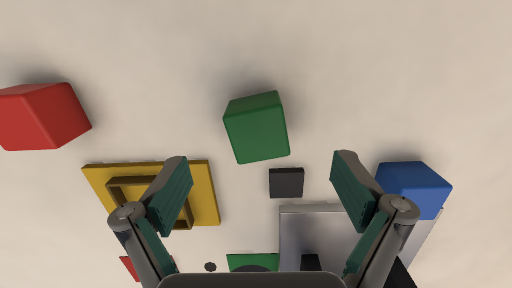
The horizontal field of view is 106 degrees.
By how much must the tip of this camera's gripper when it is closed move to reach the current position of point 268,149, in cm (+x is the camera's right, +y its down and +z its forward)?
(1.0, -1.0, 7.0)

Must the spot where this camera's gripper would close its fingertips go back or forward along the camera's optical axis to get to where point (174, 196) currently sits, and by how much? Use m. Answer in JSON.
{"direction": "back", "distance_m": 0.024}

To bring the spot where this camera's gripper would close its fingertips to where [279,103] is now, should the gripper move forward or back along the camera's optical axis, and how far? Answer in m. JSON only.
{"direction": "forward", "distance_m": 0.049}

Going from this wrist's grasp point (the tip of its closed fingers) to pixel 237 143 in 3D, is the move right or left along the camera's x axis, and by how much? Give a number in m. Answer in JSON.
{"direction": "left", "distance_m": 0.022}

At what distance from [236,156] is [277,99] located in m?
0.07

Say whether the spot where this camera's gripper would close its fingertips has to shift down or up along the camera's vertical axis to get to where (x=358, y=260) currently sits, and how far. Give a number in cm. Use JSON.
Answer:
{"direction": "down", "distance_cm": 2.4}

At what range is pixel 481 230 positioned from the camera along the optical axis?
35.0 centimetres

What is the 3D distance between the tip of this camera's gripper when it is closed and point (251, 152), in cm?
7.3

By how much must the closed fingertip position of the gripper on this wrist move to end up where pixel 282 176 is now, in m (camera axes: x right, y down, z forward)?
(0.035, 0.030, 0.142)

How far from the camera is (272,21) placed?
19.5cm

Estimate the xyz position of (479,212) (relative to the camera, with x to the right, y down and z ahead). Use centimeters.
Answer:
(37.2, 11.4, 32.7)

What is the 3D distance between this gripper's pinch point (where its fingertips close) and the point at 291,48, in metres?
0.14

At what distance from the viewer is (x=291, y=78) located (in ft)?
0.73

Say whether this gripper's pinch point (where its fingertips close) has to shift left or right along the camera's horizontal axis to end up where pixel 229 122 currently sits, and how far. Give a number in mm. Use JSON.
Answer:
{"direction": "left", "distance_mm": 28}

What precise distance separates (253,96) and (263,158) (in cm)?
7.1

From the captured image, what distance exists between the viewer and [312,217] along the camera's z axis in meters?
0.31

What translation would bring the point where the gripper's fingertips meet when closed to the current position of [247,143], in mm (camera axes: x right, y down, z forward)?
(-11, -16, 66)

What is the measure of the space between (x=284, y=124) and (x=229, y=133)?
0.181ft

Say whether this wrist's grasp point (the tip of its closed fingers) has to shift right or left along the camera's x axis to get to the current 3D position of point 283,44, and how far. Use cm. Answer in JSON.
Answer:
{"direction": "right", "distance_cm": 2.6}

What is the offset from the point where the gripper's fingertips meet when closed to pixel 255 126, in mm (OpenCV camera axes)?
(-3, -33, 57)
